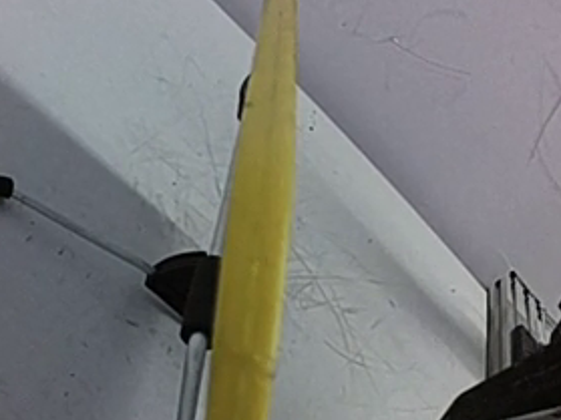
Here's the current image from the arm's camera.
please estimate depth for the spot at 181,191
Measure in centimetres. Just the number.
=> 44.6
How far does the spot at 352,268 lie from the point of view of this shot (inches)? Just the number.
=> 21.9
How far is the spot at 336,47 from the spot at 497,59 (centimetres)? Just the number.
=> 18.3
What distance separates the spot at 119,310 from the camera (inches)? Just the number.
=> 13.1
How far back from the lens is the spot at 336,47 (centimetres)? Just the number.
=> 76.8
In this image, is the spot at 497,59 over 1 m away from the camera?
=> No
